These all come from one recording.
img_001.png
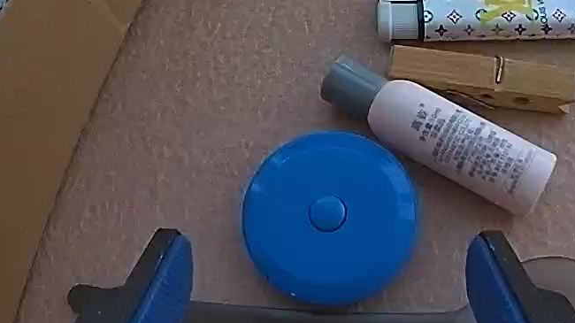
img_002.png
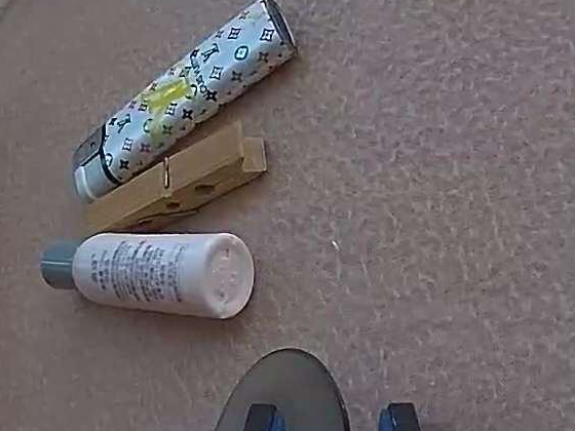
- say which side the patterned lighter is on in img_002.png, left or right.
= left
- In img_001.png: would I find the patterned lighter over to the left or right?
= right
